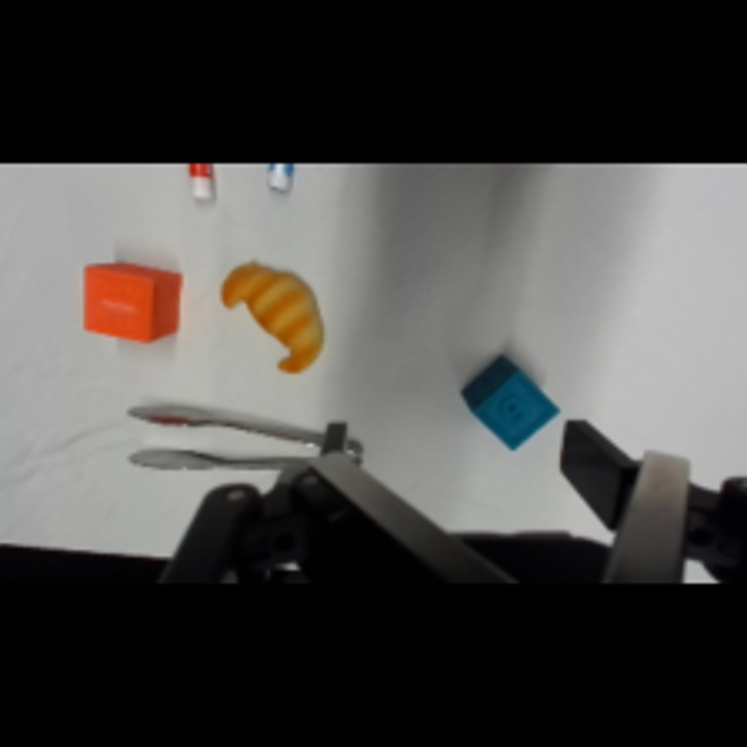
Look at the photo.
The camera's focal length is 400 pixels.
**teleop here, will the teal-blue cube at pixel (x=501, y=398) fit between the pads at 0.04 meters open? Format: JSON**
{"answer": false}

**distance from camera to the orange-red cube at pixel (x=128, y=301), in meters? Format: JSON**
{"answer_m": 0.330}

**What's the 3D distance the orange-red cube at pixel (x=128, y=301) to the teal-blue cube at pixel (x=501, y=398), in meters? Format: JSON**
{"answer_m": 0.322}

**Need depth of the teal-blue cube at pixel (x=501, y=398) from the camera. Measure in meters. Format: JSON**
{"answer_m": 0.348}

